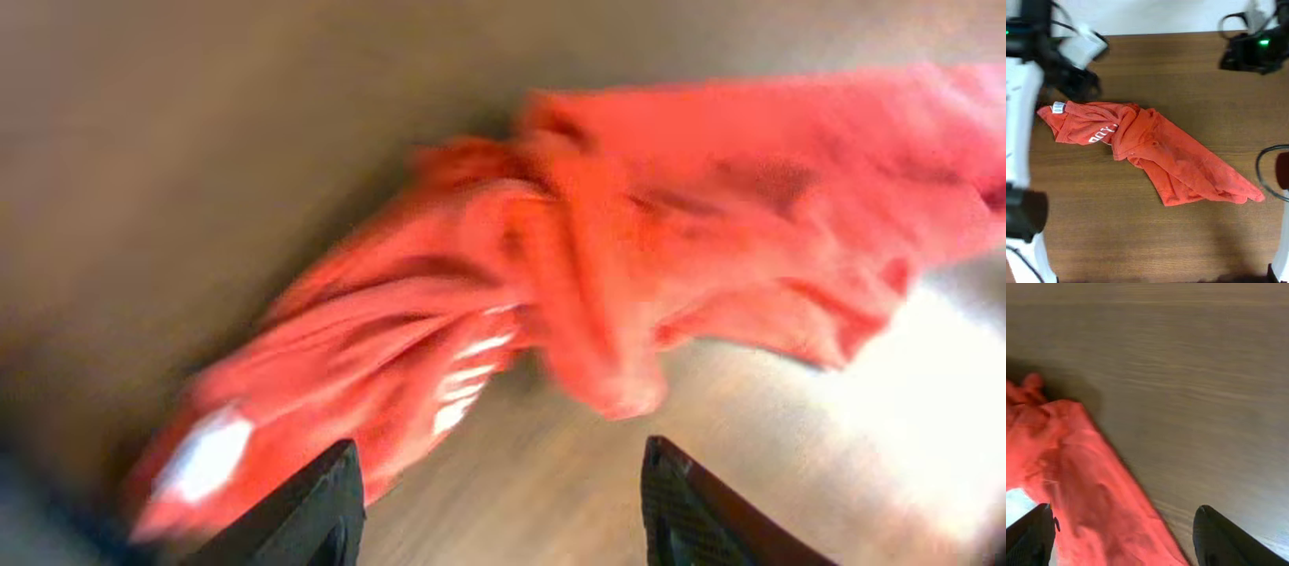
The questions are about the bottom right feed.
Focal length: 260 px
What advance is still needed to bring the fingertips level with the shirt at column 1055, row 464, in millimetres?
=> 226 millimetres
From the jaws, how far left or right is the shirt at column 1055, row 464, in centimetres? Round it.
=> left by 10 centimetres
